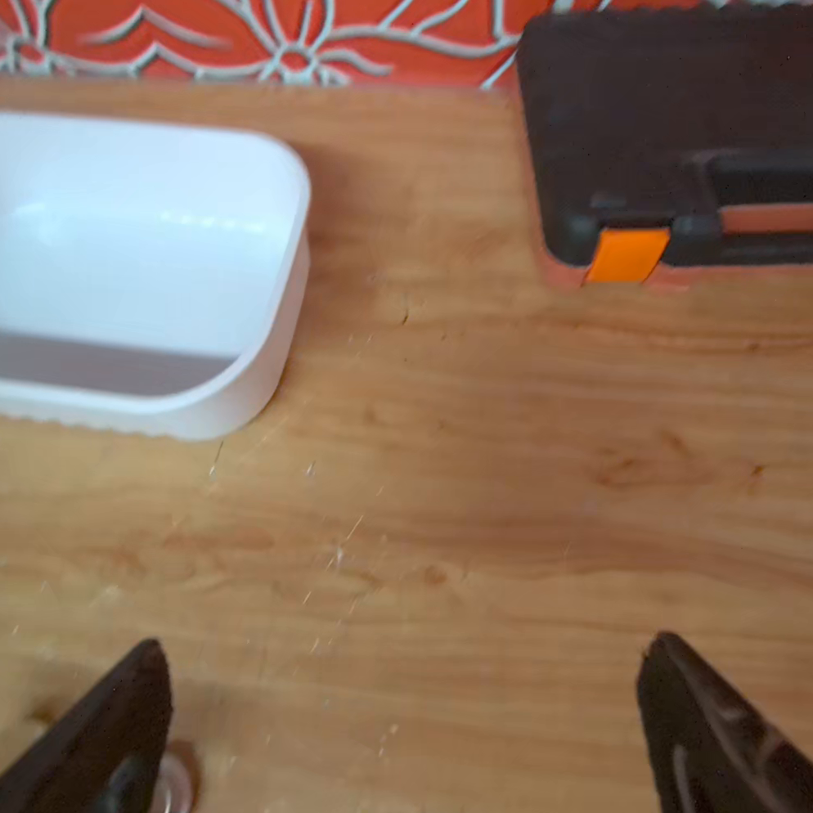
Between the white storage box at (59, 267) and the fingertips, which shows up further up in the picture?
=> The white storage box at (59, 267)
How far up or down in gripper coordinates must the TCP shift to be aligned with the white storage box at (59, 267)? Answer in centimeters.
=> 2.4cm down
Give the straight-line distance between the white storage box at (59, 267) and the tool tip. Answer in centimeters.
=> About 35.7cm
